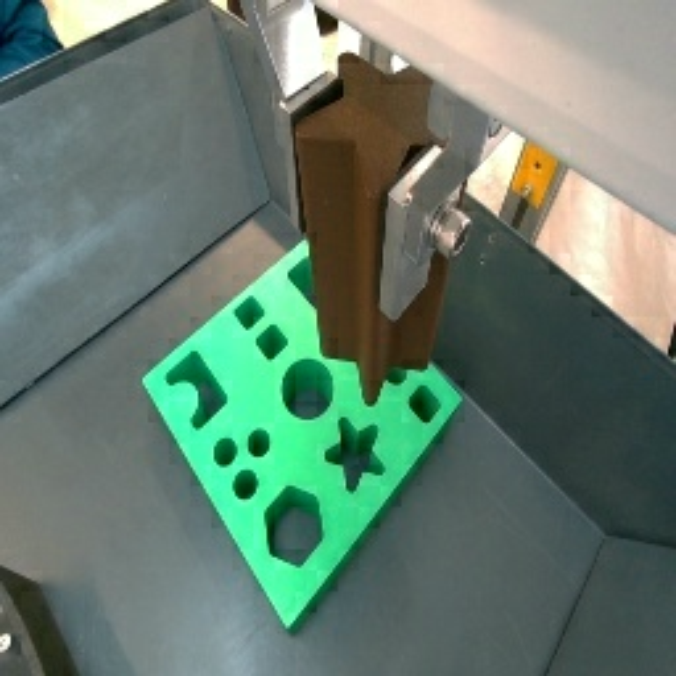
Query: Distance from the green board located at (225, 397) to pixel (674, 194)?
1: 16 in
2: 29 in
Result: 1
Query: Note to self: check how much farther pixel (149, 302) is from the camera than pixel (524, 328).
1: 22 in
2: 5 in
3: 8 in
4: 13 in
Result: 2
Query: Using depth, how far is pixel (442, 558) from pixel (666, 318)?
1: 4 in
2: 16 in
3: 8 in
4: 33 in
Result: 2
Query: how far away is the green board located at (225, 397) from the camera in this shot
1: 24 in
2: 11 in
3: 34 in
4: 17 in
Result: 4
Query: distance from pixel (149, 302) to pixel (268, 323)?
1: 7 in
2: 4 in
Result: 1
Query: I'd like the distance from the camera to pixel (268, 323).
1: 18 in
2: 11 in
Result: 1
